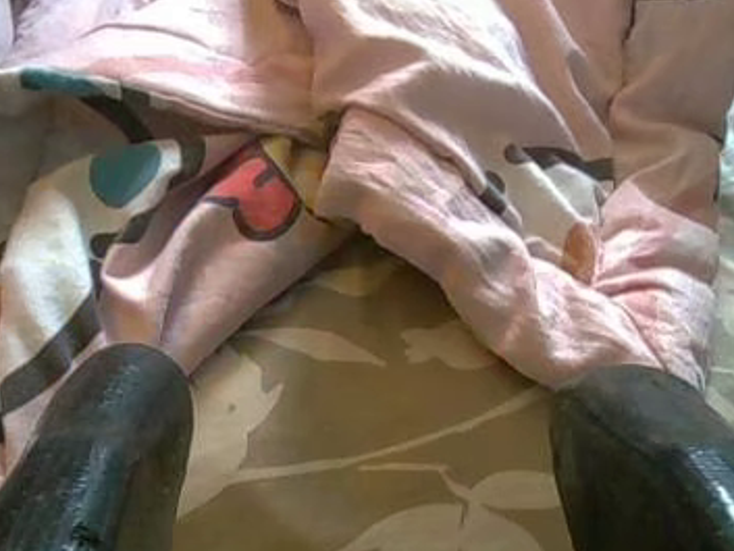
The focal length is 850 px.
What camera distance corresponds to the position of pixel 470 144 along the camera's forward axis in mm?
314

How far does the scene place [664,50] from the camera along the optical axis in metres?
0.347

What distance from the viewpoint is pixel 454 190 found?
0.977 ft

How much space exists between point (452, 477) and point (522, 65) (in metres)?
0.168

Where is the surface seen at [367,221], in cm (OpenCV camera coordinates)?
(-0.1, -1.8, 28.9)

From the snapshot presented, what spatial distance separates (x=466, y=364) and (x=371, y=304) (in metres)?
0.044

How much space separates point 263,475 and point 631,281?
0.147 m

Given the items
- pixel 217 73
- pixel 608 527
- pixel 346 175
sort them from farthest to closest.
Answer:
pixel 217 73
pixel 346 175
pixel 608 527

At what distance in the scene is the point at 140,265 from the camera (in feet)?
0.962

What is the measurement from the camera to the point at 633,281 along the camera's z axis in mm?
301

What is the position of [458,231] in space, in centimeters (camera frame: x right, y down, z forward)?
(3.0, -1.4, 28.7)

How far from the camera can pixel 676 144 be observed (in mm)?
348

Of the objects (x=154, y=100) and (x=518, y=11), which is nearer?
(x=154, y=100)

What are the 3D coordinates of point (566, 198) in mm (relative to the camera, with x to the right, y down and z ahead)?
(75, -29, 327)

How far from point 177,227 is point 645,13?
0.669ft

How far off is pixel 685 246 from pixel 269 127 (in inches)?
6.46

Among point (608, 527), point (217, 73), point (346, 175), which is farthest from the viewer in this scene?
point (217, 73)

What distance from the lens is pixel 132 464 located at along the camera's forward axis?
71mm

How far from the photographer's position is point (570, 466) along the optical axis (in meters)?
0.097

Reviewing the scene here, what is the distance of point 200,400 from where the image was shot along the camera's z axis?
29.5 centimetres

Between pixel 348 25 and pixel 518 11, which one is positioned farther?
pixel 518 11

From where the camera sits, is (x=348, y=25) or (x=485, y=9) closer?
(x=348, y=25)

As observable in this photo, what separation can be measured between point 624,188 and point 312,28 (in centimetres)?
13.7
